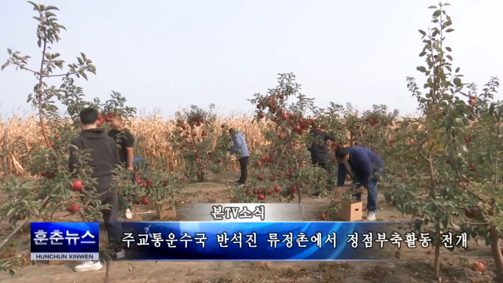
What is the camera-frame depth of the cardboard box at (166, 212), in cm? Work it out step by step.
Edge pixels: (157, 212), (176, 212)
Actual size across the view ≈ 31.5 cm
Size in pixels = 176 - 157 = 19 px
Focal length ≈ 400 px
Depth = focal length * actual size / size in pixels = 400 * 31.5 / 19 = 663.2 cm
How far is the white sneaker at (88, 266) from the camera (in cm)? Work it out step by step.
Edge pixels: (73, 267), (102, 266)
Actual size across the view ≈ 32.5 cm
Size in pixels = sqrt((102 - 73)^2 + (267 - 266)^2) = 29 px
Depth = focal length * actual size / size in pixels = 400 * 32.5 / 29 = 448.3 cm
